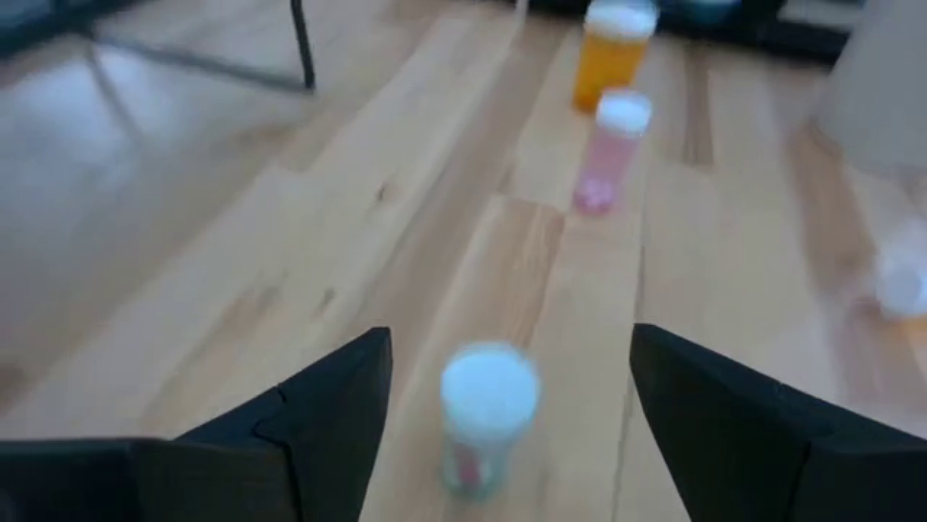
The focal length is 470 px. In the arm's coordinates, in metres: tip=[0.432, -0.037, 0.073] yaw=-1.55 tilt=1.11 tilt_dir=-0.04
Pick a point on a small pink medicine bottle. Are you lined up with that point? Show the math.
Small pink medicine bottle: pixel (610, 154)
Where the gripper would land if lowered straight down: (497, 395)
Error right in the picture ~ 0.068 m
Error up in the picture ~ 0.149 m
Picture right, in the arm's axes = (cos(yaw), sin(yaw)) = (cos(-1.55), sin(-1.55)) = (0.021, -1.000)
Picture up, in the arm's axes = (-sin(yaw), cos(yaw)) = (1.000, 0.021)
Move = error right * picture right + error up * picture up = 0.068 * (0.021, -1.000) + 0.149 * (1.000, 0.021) = (0.150, -0.065) m
Target = tip + move = (0.432, -0.037) + (0.150, -0.065) = (0.582, -0.102) m
Distance to move = sqrt(0.150**2 + (-0.065)**2) = 0.163 m
Lined up (within 0.02 m)? 0.163 >= 0.02, so no
